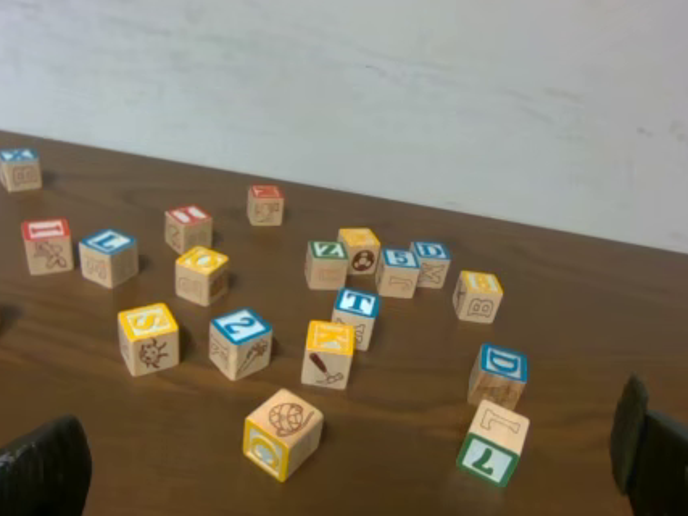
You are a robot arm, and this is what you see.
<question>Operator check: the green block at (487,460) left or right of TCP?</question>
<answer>Right, I think.</answer>
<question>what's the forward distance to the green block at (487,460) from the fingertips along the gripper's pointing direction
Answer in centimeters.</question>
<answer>About 15.2 cm.</answer>
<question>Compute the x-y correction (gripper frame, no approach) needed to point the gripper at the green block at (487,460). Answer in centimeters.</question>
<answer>It's 7.7 cm to the right and 14.7 cm down in the gripper's frame.</answer>
